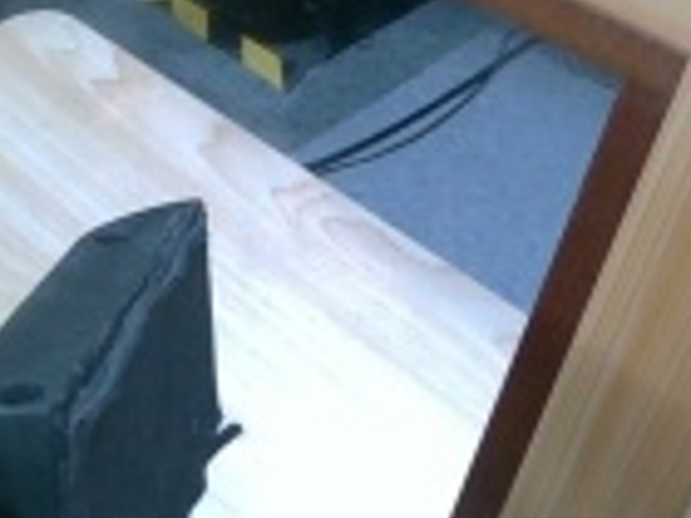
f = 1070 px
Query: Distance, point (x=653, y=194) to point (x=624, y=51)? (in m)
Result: 0.013 m
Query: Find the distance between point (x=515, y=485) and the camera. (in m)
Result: 0.117 m
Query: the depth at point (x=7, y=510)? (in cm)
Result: 7.2 cm
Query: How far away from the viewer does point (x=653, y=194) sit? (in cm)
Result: 9.6 cm
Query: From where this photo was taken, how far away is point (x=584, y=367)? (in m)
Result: 0.107 m
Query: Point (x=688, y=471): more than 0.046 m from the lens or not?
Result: yep
